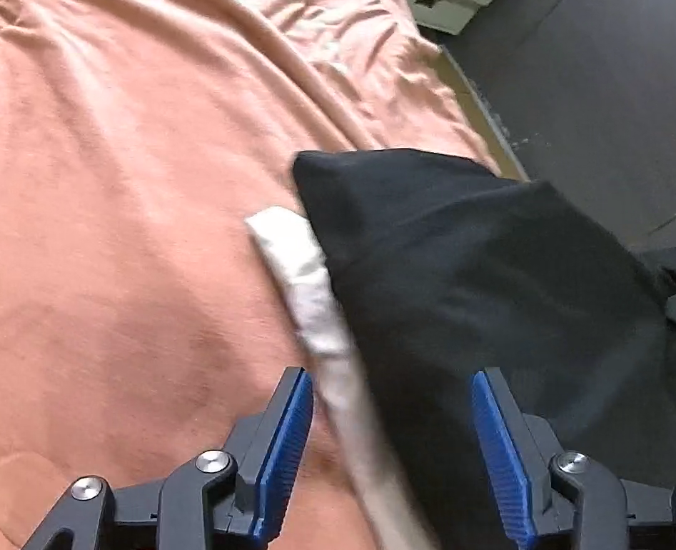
> What is the direct line distance between pixel x=122, y=174 and pixel x=58, y=17 in inches? Number only.
7.8
> Work out how far the bed near x=30, y=197 is from the camera's viewpoint. (in inches) Number only. Answer missing if you can't see it.
8.6
